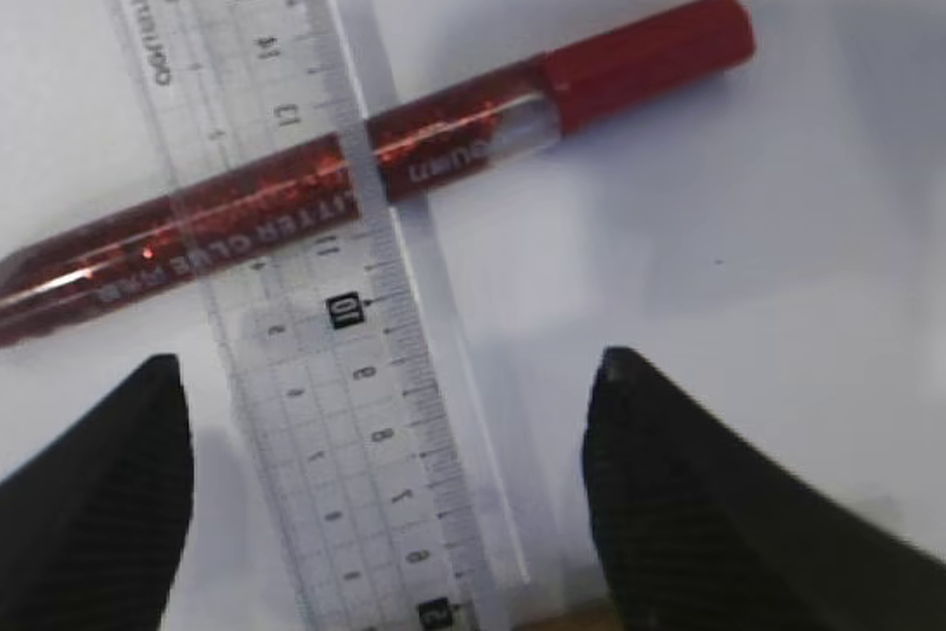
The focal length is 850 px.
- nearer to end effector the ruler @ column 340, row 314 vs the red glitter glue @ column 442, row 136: the ruler
